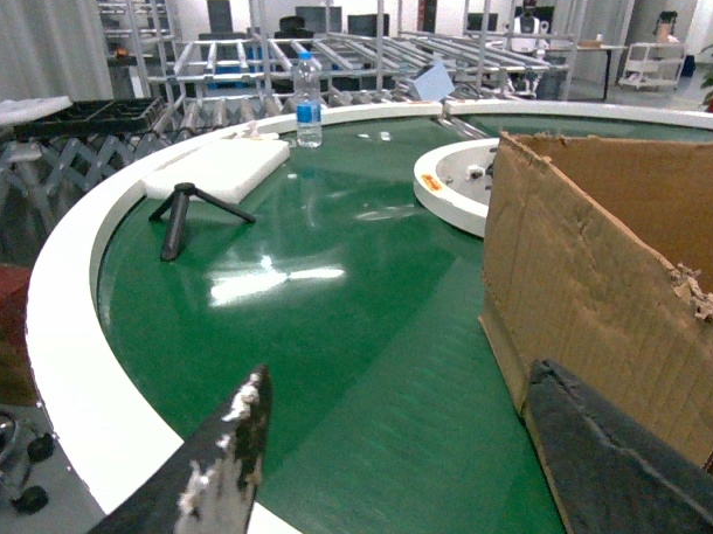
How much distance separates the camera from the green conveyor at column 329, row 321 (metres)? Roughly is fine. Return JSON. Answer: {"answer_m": 0.52}
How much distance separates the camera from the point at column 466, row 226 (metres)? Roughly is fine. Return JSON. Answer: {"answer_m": 0.71}
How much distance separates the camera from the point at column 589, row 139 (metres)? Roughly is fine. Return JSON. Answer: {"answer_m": 0.41}
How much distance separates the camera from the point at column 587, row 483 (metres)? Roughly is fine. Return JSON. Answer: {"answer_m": 0.08}
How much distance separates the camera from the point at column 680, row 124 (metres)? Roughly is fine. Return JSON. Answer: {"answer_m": 1.41}
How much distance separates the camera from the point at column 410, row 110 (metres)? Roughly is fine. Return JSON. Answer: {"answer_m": 1.50}
